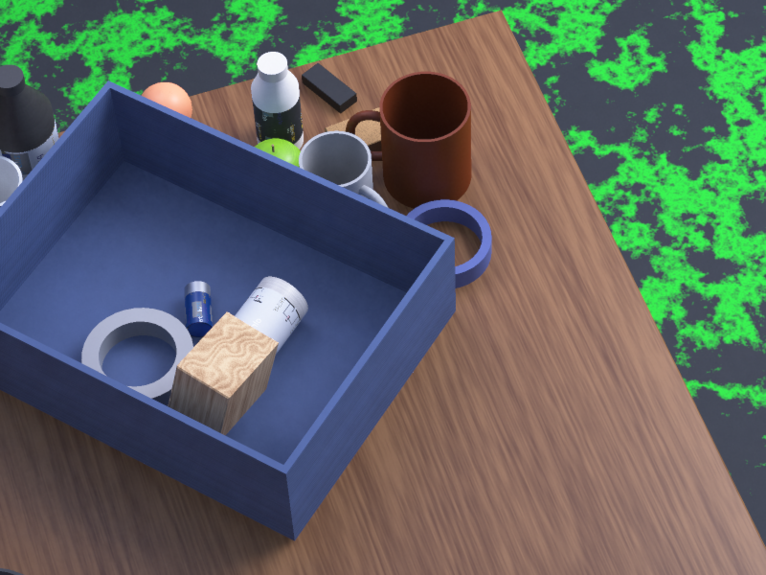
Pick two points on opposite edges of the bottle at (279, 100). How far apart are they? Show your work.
Actual size ≈ 4.7 cm
Edges: (253, 104), (299, 98)
Size in pixels = √((299 − 253)² + (104 − 98)²) = 46 px
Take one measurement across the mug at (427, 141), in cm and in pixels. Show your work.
Actual size ≈ 13.7 cm
Edges: (388, 86), (464, 193)
Size in pixels = √((464 − 388)² + (193 − 86)²) = 131 px
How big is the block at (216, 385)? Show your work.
Actual size ≈ 10.1 cm
Edges: (196, 420), (251, 327)
Size in pixels = √((251 − 196)² + (420 − 327)²) = 108 px
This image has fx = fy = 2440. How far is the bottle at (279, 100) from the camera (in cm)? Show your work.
Distance = focal length × actual size ÷ size in pixels = 2440 × 4.7 ÷ 46 = 249.3 cm
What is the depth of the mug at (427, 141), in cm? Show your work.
Distance = focal length × actual size ÷ size in pixels = 2440 × 13.7 ÷ 131 = 255.2 cm
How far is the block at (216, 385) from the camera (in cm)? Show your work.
Distance = focal length × actual size ÷ size in pixels = 2440 × 10.1 ÷ 108 = 228.2 cm
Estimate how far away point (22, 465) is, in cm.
232.3
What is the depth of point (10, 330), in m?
2.27
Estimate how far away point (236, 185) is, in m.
2.44
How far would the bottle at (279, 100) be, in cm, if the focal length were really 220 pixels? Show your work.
Distance = focal length × actual size ÷ size in pixels = 220 × 4.7 ÷ 46 = 22.5 cm
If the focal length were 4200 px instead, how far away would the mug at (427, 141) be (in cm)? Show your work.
Distance = focal length × actual size ÷ size in pixels = 4200 × 13.7 ÷ 131 = 439.2 cm
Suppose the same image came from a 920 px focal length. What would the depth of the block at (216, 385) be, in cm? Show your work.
Distance = focal length × actual size ÷ size in pixels = 920 × 10.1 ÷ 108 = 86.0 cm
